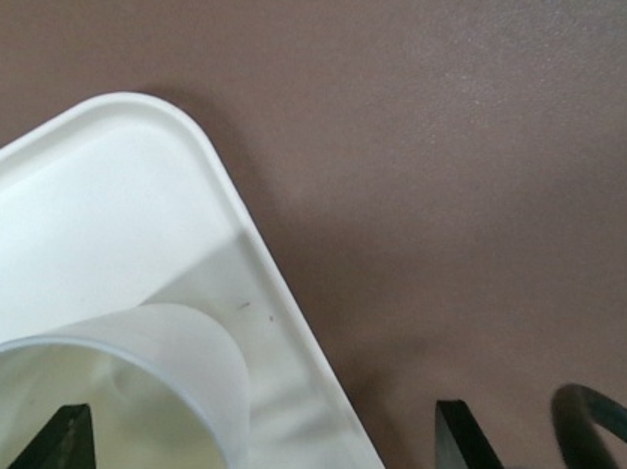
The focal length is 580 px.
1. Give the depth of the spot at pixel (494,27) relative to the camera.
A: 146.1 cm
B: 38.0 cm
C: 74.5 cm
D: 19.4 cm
D
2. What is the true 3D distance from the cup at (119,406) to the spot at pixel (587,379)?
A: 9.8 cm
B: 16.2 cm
B
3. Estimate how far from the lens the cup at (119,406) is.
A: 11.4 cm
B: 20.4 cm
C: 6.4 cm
B
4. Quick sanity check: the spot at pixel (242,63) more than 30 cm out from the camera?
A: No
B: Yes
A
